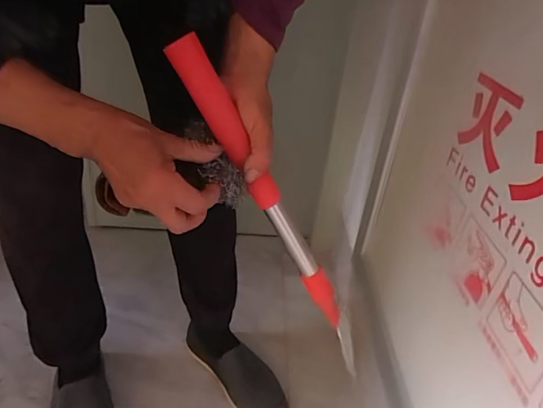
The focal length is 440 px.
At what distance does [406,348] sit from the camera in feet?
1.75

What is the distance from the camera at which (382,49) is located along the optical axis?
79.3 cm

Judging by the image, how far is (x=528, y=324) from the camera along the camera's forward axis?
33.6 centimetres

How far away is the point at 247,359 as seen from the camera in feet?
2.18

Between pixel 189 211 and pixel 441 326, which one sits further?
pixel 441 326

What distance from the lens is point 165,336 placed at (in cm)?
82.5

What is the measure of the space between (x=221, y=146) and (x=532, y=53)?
25.6 centimetres

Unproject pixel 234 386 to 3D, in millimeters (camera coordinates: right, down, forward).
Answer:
(-56, 273, 649)

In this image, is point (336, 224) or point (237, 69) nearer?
point (237, 69)

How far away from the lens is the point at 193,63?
373 millimetres

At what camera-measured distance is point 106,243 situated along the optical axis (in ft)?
2.71

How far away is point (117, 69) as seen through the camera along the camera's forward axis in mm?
551

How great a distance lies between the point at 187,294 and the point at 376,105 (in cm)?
48.5

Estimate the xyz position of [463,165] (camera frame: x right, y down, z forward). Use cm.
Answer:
(19.0, -3.8, 44.8)

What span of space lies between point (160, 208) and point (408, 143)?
370 millimetres

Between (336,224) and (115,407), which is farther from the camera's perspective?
(336,224)

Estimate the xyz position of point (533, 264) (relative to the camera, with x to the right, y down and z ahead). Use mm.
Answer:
(193, 44, 337)

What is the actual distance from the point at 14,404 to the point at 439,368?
1.969 ft

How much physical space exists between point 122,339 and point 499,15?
2.419 ft

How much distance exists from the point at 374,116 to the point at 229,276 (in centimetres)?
41.2

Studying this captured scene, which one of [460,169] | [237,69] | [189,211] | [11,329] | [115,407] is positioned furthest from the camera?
[11,329]

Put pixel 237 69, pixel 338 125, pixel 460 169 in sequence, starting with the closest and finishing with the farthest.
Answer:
pixel 237 69, pixel 460 169, pixel 338 125

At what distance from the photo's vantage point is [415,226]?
584 mm
